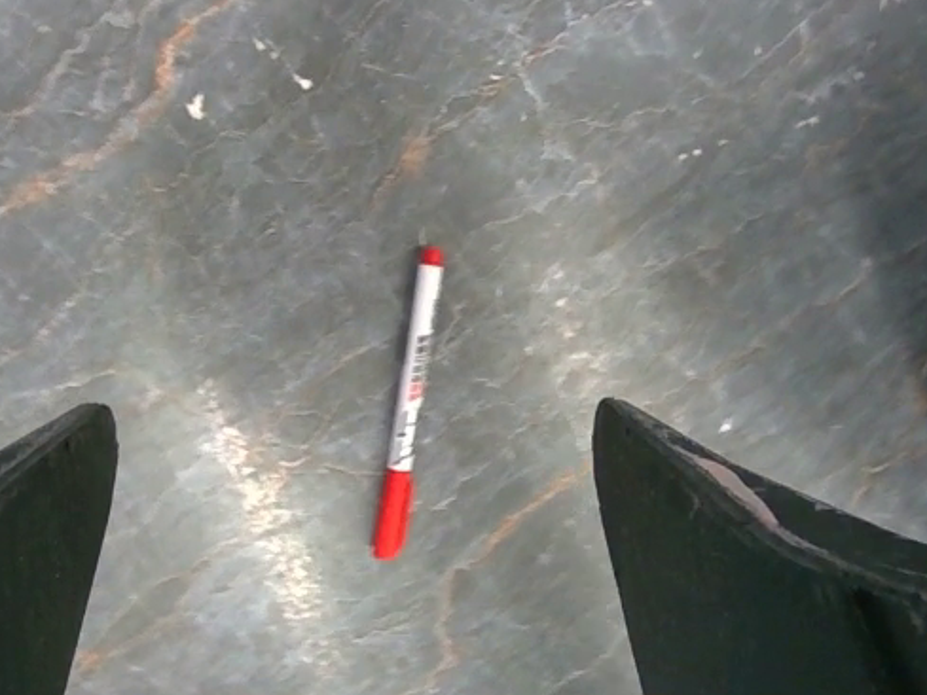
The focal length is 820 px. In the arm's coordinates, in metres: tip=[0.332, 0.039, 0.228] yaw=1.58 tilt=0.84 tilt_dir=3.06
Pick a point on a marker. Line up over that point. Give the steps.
Marker: at (429, 275)
Spot straight below the gripper: (307, 334)
Offset right in the image ≈ 0.054 m
Offset up in the image ≈ 0.026 m
Image right, in the arm's axes = (cos(yaw), sin(yaw)) = (cos(1.58), sin(1.58)) = (-0.009, 1.000)
Image up, in the arm's axes = (-sin(yaw), cos(yaw)) = (-1.000, -0.009)
Move = offset right × image right + offset up × image up = 0.054 × (-0.009, 1.000) + 0.026 × (-1.000, -0.009) = (-0.026, 0.054) m
Target = tip + move = (0.332, 0.039) + (-0.026, 0.054) = (0.306, 0.093) m
Distance to move = √((-0.026)² + 0.054²) = 0.060 m
Lined up already (within 0.02 m)? 0.060 ≥ 0.02, so no
